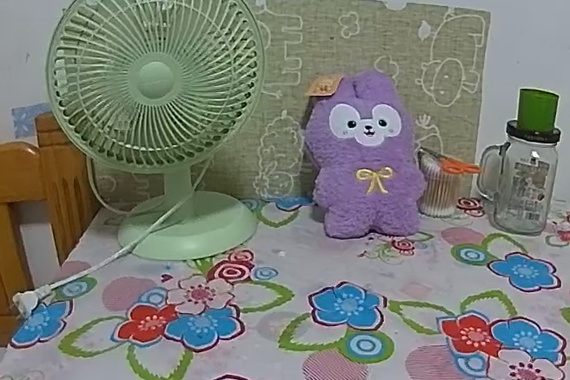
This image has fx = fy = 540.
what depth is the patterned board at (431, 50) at 70.5 centimetres
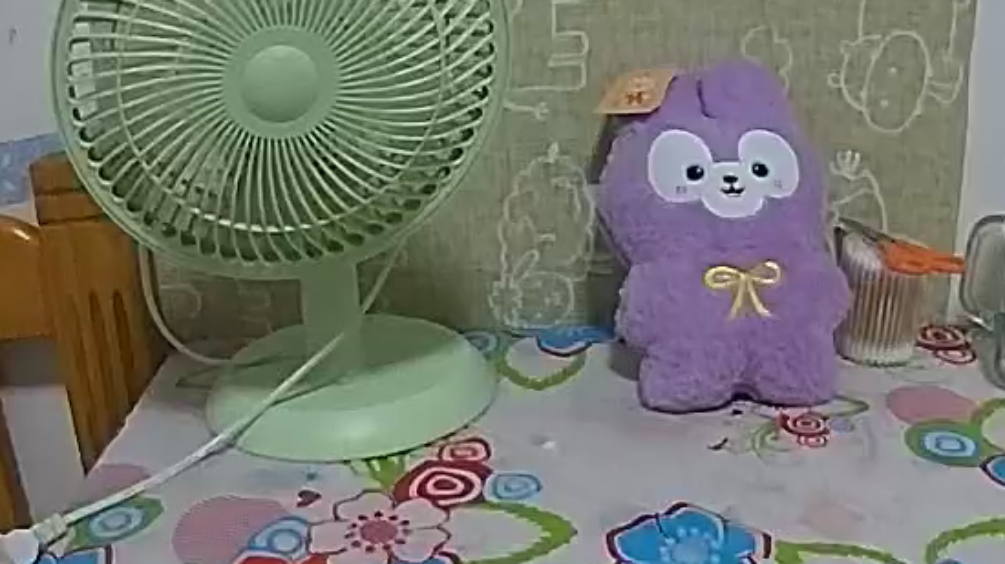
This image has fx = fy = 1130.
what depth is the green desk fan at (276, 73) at 45.1 centimetres
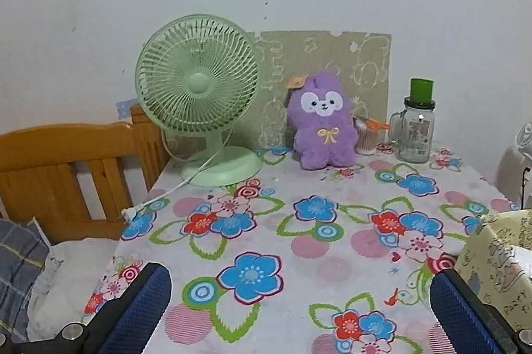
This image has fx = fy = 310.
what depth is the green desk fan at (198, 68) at 46.2 centimetres
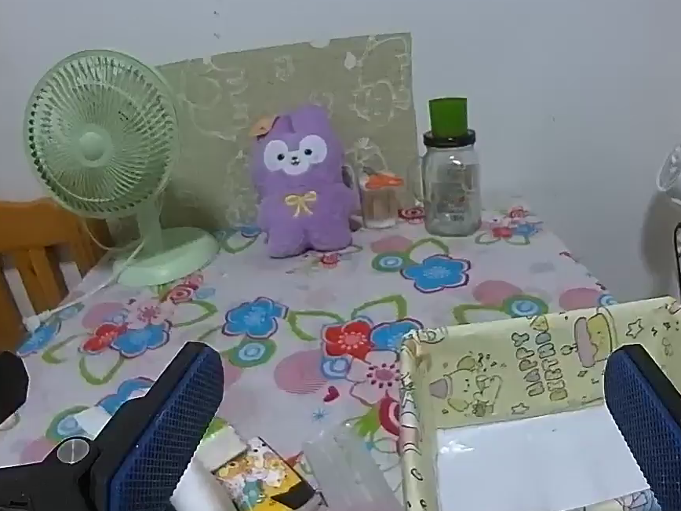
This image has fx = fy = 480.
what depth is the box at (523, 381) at 31.4 centimetres
